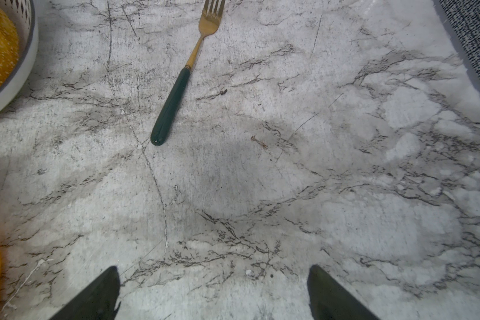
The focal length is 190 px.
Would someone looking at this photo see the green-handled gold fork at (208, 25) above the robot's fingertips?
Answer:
Yes.
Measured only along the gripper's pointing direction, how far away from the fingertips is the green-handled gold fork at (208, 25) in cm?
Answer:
21.7 centimetres.
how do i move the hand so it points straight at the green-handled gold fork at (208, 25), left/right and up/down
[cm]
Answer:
Left by 0.9 centimetres, up by 12.6 centimetres.
